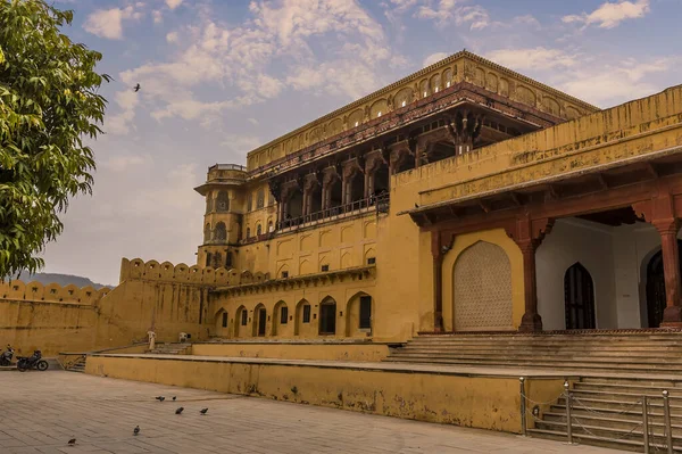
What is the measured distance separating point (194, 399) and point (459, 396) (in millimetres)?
5956

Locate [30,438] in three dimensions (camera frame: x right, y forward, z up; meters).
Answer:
(-3.84, 7.44, -2.61)

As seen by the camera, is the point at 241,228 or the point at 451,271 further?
the point at 241,228

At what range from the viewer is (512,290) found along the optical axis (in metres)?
15.4

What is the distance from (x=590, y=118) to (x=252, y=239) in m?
26.7

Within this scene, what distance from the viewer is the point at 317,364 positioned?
12.6m

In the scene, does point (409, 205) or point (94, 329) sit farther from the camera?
point (94, 329)

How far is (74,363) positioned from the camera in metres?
26.4

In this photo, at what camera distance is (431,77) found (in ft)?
100

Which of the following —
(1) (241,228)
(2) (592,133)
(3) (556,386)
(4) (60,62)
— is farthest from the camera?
(1) (241,228)

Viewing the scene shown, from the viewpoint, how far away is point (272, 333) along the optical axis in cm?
3052

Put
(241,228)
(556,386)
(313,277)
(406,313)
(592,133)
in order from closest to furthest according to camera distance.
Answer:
(556,386), (592,133), (406,313), (313,277), (241,228)

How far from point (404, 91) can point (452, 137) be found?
6379 millimetres

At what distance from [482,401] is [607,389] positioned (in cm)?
193

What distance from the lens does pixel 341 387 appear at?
11.7 m

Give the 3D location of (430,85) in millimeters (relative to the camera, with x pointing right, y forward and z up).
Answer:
(4525, 30562, 7148)

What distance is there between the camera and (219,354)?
2583 centimetres

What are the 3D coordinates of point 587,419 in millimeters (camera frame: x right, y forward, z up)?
(3522, 8625, -2749)

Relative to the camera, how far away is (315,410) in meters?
11.3

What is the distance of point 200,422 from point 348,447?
2.96 metres

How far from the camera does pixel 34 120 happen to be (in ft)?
23.3

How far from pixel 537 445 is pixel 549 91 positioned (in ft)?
93.9

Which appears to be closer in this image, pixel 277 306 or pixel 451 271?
pixel 451 271
